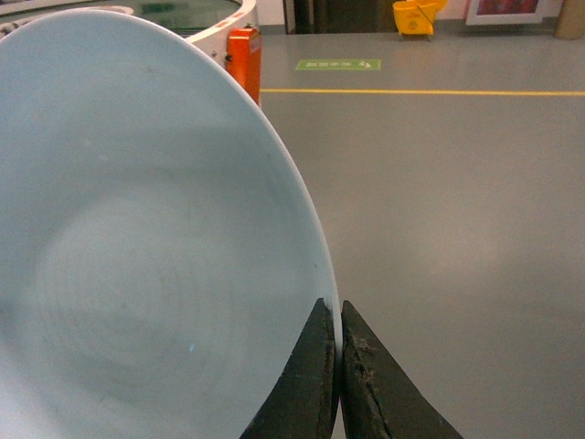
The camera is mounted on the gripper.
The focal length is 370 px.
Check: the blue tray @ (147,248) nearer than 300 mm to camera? Yes.
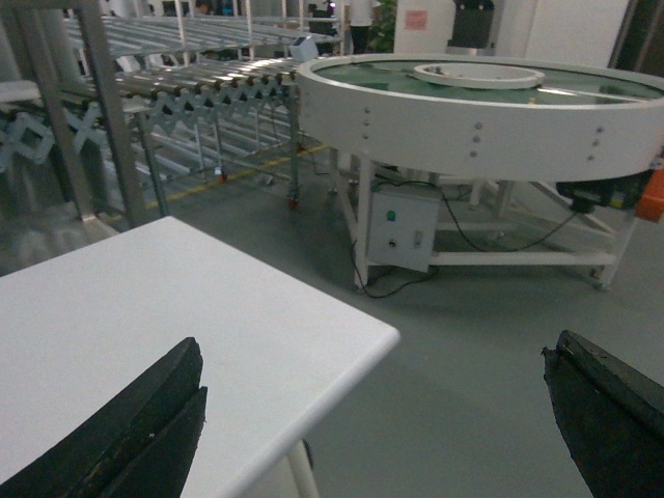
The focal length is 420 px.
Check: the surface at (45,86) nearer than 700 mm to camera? No.
